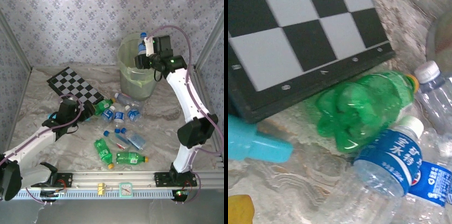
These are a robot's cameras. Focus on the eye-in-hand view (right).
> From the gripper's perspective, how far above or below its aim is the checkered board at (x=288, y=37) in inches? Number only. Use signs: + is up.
+2.4
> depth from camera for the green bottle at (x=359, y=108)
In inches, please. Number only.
6.9
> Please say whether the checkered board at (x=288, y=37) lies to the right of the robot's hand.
no
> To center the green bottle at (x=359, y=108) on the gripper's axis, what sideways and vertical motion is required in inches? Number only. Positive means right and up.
(+0.0, +0.3)
